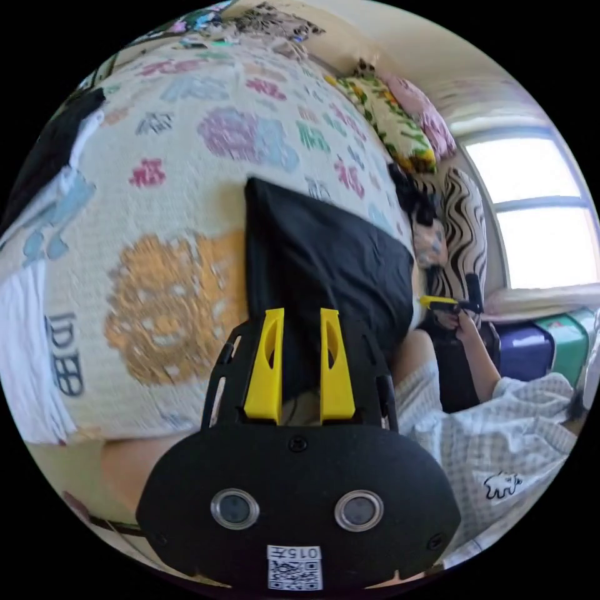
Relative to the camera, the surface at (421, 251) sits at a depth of 0.740 meters.
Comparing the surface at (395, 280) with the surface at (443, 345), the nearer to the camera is the surface at (395, 280).
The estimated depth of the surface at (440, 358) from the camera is 0.769 meters.
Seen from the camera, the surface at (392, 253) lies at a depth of 0.487 meters.
